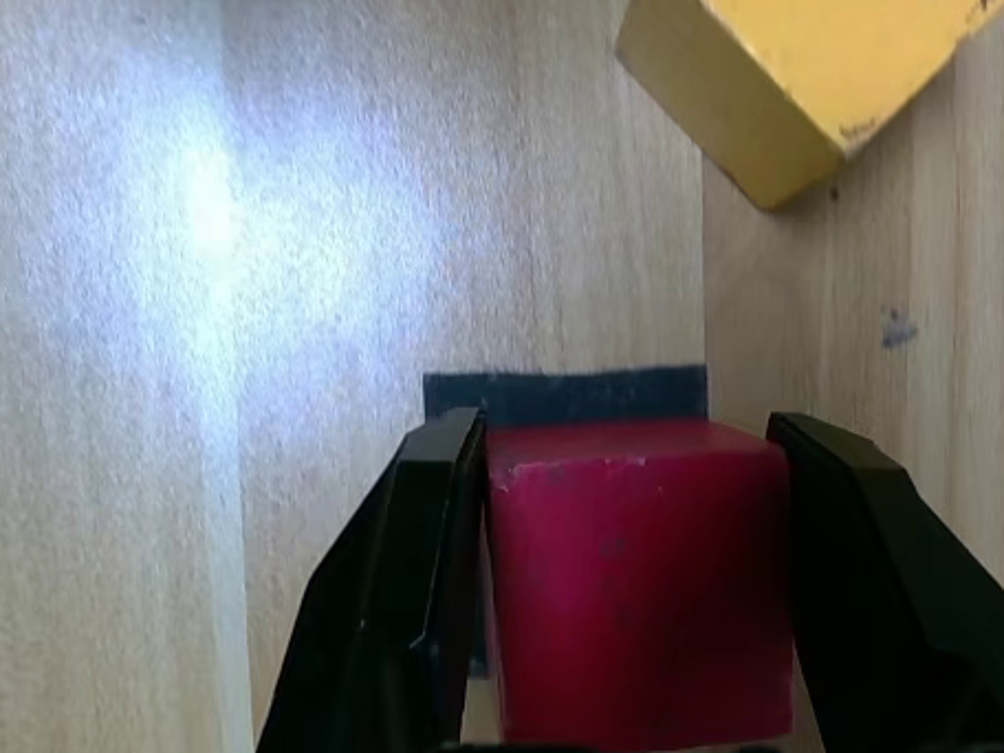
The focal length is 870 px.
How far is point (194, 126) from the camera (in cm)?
14.8
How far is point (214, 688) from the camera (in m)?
0.15
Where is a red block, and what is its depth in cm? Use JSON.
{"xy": [639, 536], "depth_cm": 11.5}
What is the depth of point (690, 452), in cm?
11.5
